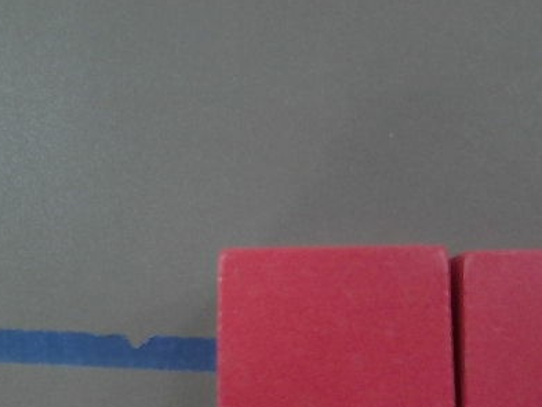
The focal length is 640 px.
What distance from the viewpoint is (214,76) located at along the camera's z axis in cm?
20.1

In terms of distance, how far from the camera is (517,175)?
0.188m

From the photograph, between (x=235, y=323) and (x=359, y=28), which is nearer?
(x=235, y=323)

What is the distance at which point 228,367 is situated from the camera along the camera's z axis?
0.138 metres

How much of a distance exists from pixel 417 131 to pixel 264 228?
5.4 cm

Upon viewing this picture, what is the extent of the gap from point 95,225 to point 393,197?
0.090 metres

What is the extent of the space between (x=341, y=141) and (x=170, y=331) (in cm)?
7.6

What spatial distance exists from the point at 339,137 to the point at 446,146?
3.2cm

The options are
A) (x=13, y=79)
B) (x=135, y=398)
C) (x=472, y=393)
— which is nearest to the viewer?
(x=472, y=393)

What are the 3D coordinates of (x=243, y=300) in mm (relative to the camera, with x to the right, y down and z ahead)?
(-6, 21, 141)

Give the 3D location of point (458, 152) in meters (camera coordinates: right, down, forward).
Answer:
(0.056, -0.015, 0.190)

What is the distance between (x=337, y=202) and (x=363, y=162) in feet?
0.047

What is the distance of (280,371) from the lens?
137mm

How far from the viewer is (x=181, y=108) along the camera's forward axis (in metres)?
0.200

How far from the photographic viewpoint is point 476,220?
0.611 ft

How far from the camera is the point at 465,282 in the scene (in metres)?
0.137

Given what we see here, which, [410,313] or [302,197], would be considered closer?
[410,313]

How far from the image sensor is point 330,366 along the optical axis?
13.7 centimetres

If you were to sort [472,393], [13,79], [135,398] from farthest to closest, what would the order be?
[13,79], [135,398], [472,393]

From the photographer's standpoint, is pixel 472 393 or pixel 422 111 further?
pixel 422 111

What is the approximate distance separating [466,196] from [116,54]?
116 mm

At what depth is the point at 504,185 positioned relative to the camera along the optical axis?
7.38 inches

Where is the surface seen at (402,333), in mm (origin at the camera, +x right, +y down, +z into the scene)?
(28, 28, 137)
